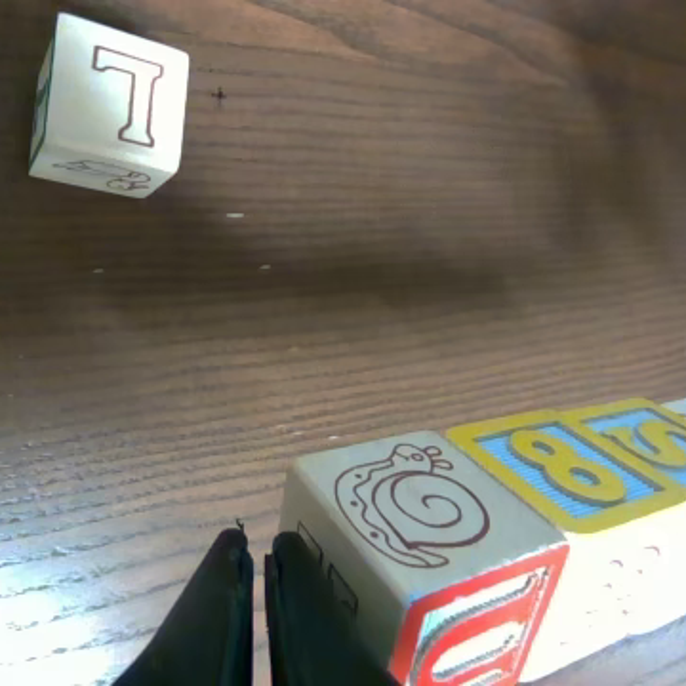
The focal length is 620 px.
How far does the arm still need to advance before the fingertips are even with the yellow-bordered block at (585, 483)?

Still 0.3 inches.

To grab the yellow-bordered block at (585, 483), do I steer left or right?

The answer is right.

